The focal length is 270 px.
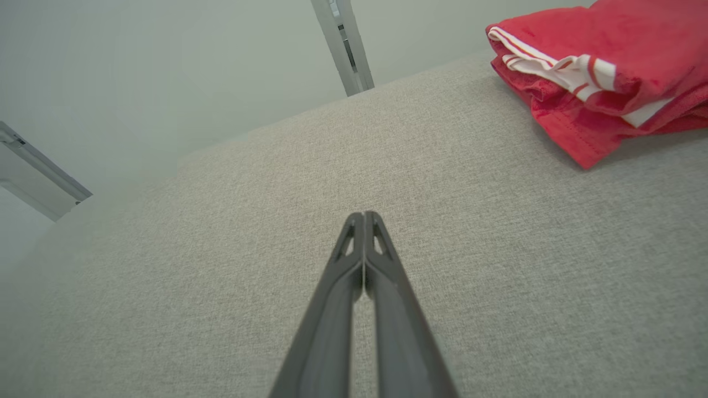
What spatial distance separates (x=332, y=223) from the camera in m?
0.224

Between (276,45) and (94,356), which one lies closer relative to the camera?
(94,356)

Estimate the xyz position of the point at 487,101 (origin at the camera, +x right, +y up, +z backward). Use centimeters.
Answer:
(13.5, 9.6, -27.4)

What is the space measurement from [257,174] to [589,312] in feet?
1.004

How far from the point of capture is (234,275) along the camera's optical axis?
0.725 feet

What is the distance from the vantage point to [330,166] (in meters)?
0.279

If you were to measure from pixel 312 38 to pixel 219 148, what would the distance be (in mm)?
378

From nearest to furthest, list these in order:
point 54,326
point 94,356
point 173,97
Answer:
point 94,356 → point 54,326 → point 173,97

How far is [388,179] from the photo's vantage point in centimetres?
23.7

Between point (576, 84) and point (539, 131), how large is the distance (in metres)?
0.050

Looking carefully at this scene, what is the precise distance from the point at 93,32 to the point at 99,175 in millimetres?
482

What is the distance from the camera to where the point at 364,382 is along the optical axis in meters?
0.146

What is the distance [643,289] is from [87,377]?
1.262 ft

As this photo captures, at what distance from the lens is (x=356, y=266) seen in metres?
0.079

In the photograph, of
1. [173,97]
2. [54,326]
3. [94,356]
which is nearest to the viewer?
[94,356]

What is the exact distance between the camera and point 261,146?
379 millimetres

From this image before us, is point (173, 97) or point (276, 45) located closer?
point (276, 45)

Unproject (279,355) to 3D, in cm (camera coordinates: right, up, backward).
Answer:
(-4.6, -9.9, -16.9)

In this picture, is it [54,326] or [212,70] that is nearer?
[54,326]

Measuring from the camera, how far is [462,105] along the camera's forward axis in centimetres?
28.3

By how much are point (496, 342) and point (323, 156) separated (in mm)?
225

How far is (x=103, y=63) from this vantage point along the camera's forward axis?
657 millimetres

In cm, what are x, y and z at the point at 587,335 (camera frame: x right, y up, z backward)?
(11.3, -6.8, -12.8)
